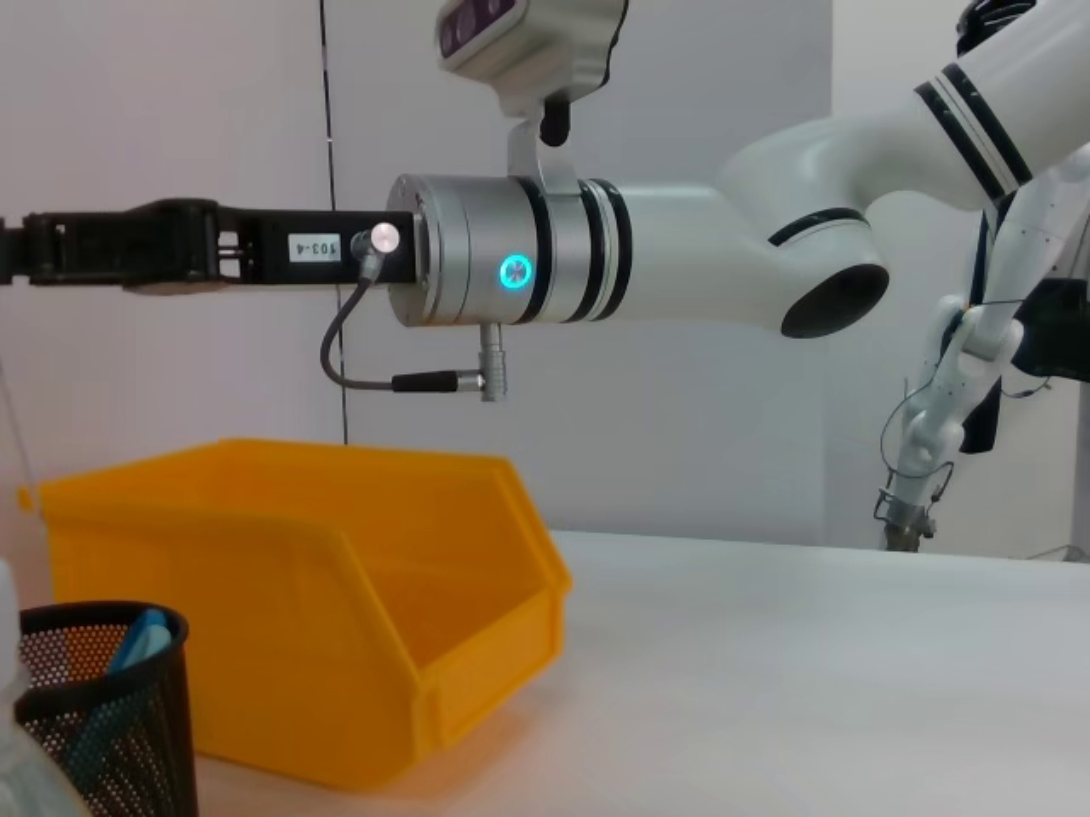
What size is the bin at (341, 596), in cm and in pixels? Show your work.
Actual size ≈ 22.7 cm
Edge pixels: (55, 597), (563, 633)
Apparent size = sqrt((563 - 55)^2 + (633 - 597)^2) = 509 px
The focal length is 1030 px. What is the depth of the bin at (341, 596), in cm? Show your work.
Distance from the camera = focal length * actual size / apparent size = 1030 * 22.7 / 509 = 45.9 cm
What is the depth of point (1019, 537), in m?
2.325
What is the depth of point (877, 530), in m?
2.325
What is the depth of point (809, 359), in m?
0.771
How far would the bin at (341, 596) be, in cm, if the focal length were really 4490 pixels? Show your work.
Distance from the camera = focal length * actual size / apparent size = 4490 * 22.7 / 509 = 200.2 cm
